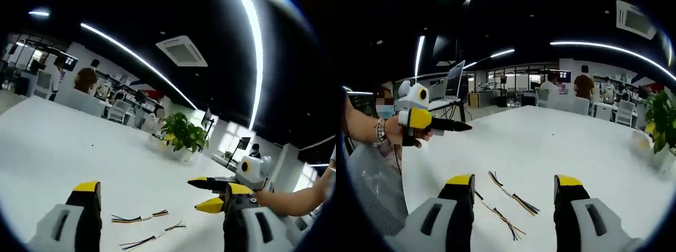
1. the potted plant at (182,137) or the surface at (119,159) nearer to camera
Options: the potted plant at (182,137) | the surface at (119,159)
the surface at (119,159)
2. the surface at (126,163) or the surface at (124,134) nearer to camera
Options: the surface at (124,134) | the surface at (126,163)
the surface at (126,163)
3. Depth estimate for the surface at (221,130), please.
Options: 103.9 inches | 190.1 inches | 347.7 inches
190.1 inches
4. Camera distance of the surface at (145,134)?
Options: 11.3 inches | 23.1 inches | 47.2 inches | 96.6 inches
47.2 inches
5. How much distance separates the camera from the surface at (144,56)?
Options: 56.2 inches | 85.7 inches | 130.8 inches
130.8 inches
